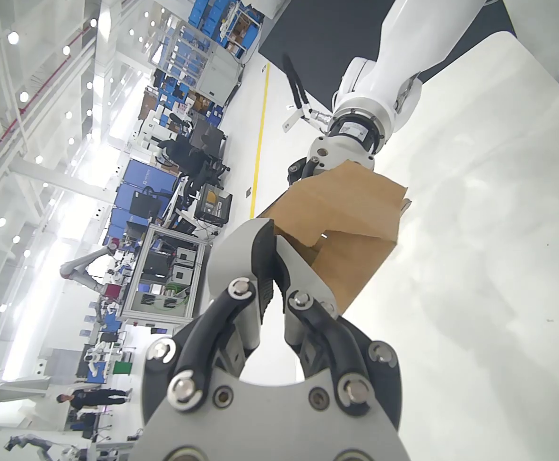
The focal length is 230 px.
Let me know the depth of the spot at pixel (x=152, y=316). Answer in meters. Approximately 2.59 m.
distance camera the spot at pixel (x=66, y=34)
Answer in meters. Approximately 5.49 m.
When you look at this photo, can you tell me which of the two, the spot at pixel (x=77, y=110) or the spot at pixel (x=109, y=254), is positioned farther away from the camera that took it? The spot at pixel (x=77, y=110).
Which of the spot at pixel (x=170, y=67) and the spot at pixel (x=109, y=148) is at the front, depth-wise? The spot at pixel (x=170, y=67).
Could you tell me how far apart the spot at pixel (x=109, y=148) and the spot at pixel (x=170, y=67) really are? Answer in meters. Approximately 3.32 m.
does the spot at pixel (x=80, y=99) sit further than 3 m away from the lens Yes.
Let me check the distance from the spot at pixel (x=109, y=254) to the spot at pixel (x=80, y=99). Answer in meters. Approximately 6.37 m.
